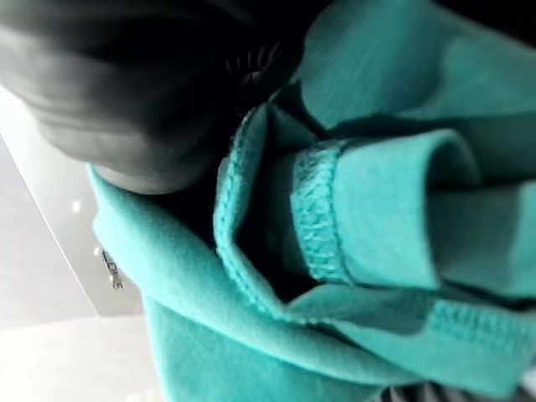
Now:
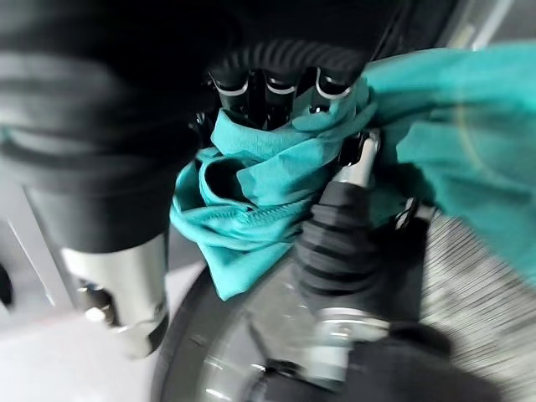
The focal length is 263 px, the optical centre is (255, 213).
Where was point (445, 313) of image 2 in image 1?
out of view
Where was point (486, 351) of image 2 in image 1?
out of view
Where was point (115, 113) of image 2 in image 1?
on the gripper
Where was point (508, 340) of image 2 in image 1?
out of view
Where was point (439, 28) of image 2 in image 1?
out of view
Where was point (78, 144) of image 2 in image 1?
moved
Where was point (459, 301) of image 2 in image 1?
out of view
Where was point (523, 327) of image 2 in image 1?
out of view
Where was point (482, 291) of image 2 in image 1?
out of view
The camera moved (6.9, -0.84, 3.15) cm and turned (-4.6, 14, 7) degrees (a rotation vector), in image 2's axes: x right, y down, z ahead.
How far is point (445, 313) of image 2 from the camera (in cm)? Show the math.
In image 1: out of view, so can't triangulate
Depth by eye ≈ 61.0 cm
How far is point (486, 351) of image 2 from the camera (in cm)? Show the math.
In image 1: out of view, so can't triangulate
Depth by eye ≈ 55.7 cm
